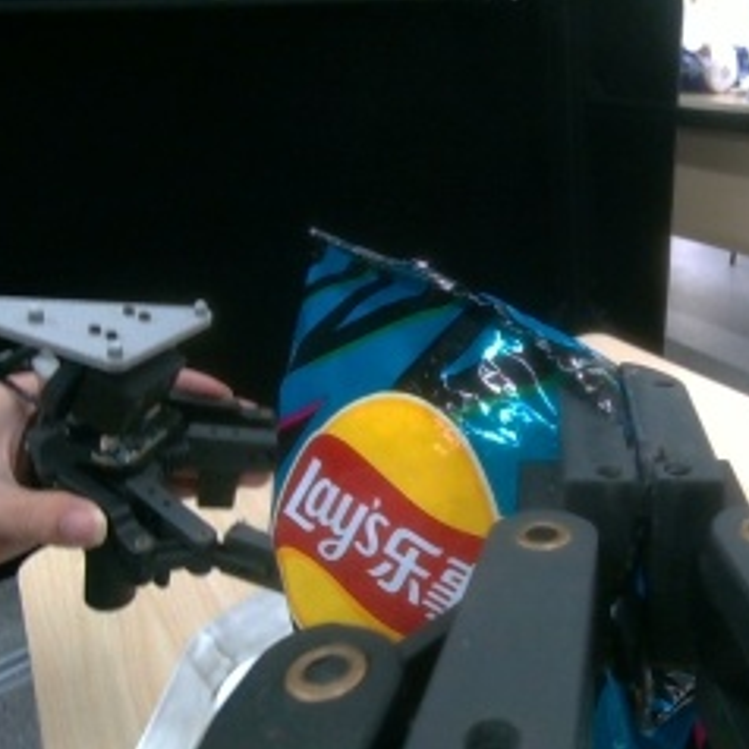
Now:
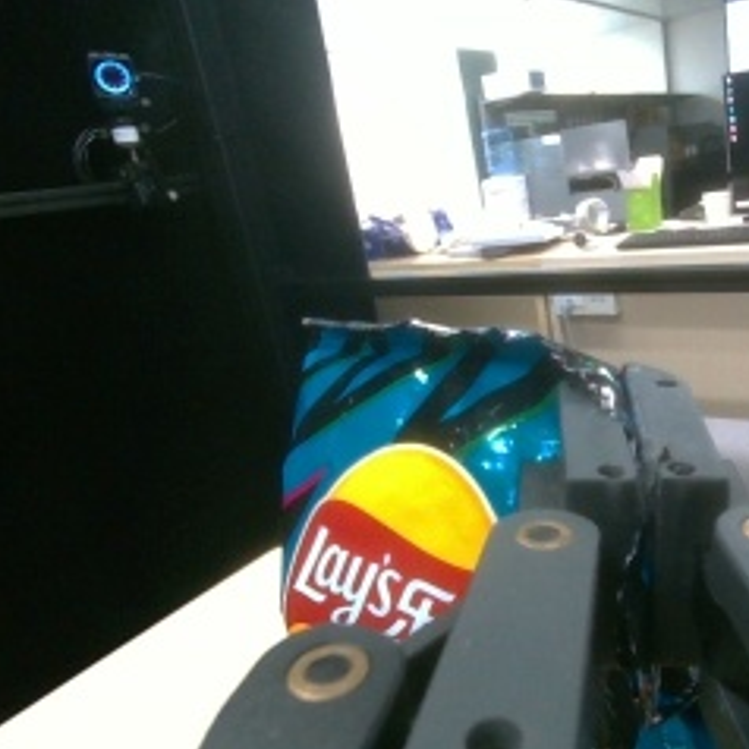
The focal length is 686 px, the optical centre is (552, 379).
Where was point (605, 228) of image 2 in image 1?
out of view
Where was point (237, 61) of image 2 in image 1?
out of view
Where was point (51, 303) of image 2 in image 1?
[400, 86]
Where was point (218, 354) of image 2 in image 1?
[520, 160]
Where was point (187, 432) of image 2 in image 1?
[482, 228]
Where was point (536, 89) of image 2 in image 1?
out of view
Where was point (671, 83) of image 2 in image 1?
out of view
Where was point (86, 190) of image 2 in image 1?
out of view
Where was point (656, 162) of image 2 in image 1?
out of view
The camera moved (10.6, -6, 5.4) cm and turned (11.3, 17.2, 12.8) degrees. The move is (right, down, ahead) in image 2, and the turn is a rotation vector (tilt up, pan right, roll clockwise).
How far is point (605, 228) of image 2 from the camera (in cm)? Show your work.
Match in image 1: out of view, so can't triangulate
Depth by eye ≈ 196.3 cm
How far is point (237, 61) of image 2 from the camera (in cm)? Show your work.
Match in image 1: out of view, so can't triangulate
Depth by eye ≈ 133.3 cm
